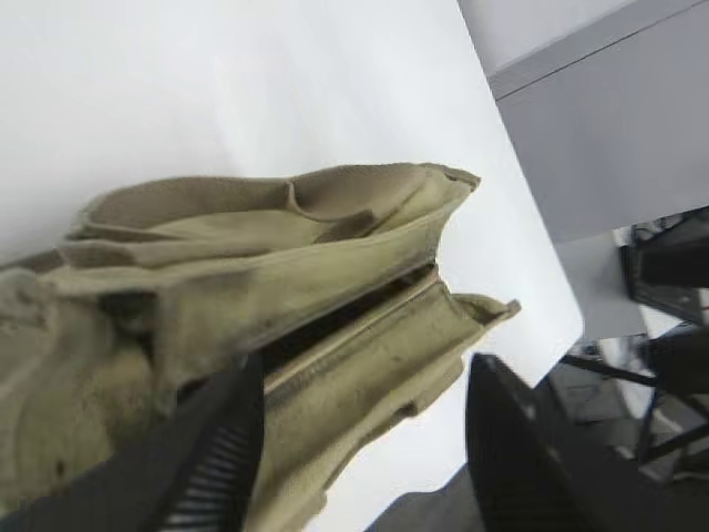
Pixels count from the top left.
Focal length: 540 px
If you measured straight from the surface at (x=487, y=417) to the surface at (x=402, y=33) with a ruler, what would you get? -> 17.7 inches.
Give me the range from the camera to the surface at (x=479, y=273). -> 21.0 inches.
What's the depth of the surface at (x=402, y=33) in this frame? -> 19.4 inches.
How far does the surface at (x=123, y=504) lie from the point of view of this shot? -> 2.6 inches.
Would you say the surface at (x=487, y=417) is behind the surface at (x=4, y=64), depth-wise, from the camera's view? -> No.
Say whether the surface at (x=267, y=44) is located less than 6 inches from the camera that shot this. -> No.
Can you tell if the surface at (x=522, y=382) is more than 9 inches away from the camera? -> No.
